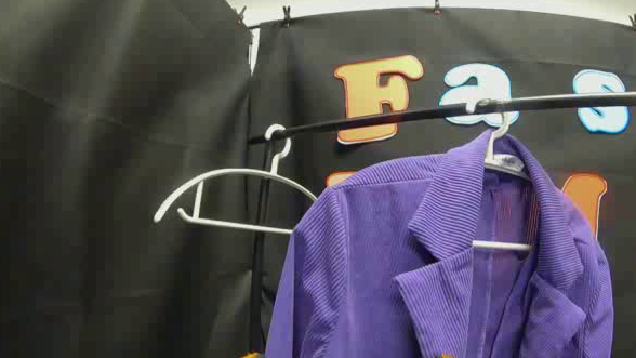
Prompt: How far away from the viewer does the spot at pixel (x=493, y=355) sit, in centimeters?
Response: 30.0cm

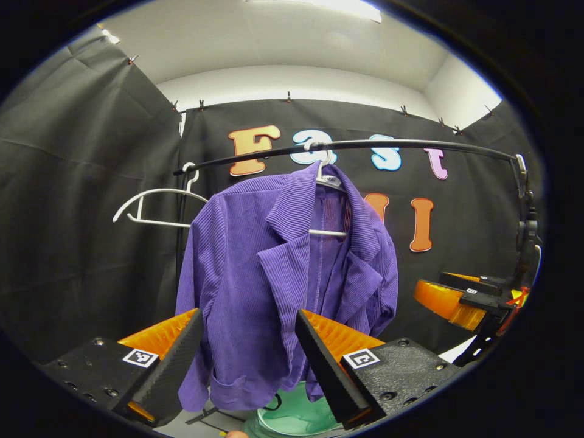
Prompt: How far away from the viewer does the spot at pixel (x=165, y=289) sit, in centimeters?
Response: 71.0cm

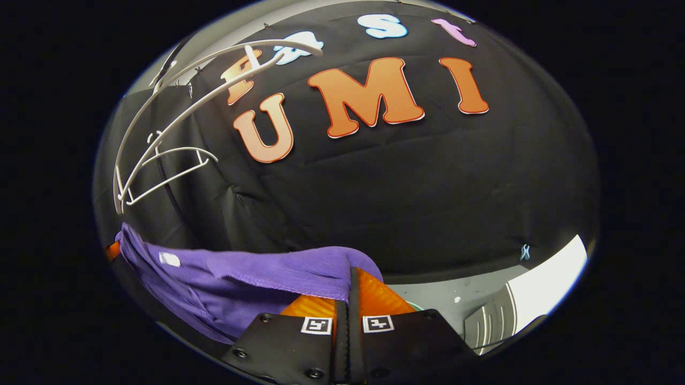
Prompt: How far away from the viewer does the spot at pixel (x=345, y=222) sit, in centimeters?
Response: 78.9cm

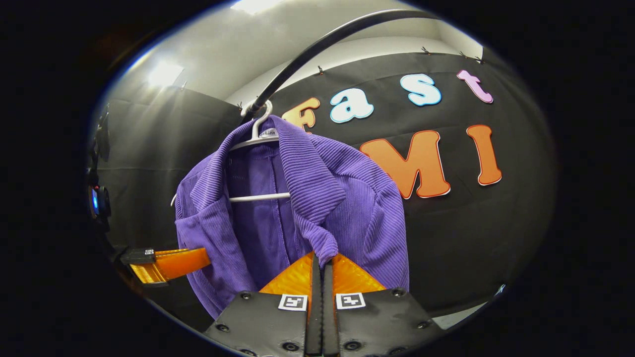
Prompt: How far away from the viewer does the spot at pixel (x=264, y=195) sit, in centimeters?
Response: 22.5cm

